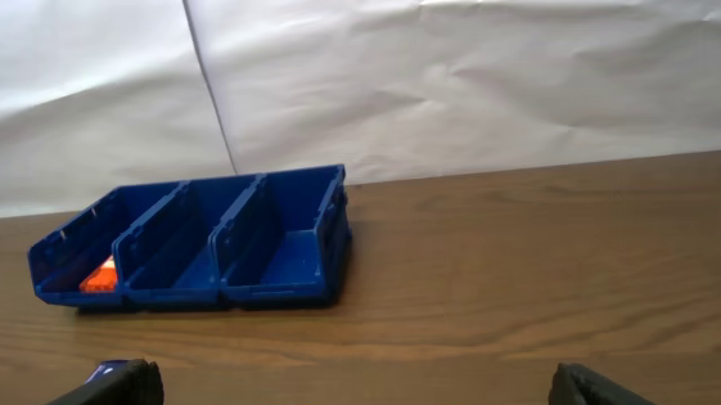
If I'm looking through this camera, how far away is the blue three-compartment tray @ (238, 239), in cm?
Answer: 40.3 cm
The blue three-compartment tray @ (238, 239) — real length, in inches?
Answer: 12.5 in
